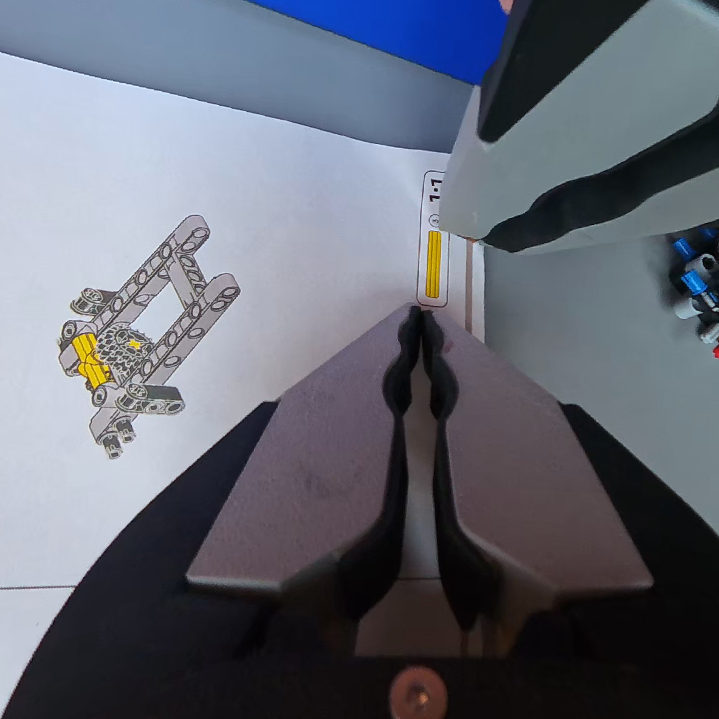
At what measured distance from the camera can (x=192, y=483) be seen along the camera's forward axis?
83 mm

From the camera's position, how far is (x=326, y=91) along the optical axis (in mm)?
170

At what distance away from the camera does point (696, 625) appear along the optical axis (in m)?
0.055

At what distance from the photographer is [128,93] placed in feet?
0.506

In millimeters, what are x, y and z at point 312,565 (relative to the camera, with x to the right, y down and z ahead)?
(-6, 28, 68)

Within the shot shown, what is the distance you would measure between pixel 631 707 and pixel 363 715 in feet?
0.088

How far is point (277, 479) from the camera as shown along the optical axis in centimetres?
8.2

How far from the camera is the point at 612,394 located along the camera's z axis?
0.535ft

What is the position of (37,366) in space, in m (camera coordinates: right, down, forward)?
(-0.078, 0.002, 0.133)

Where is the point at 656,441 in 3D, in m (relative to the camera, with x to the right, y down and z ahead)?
(0.107, 0.030, 0.162)

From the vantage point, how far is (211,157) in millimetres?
154

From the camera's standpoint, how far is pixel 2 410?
0.129 meters

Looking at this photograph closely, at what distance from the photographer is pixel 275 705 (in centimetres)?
5.1
